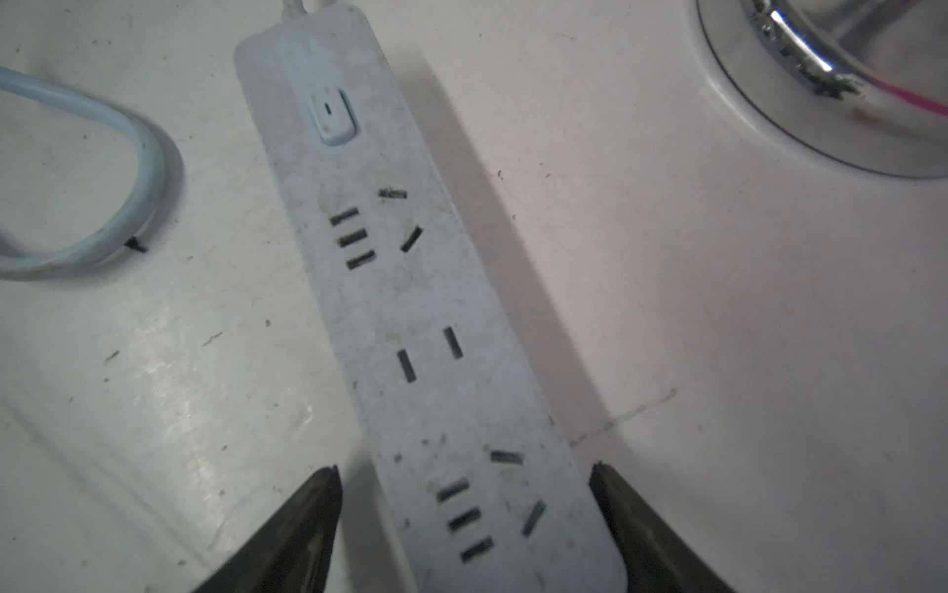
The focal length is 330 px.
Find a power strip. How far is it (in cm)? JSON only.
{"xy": [498, 520], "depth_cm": 7.2}
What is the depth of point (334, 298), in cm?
8.1
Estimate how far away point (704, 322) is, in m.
0.121
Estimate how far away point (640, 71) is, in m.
0.145
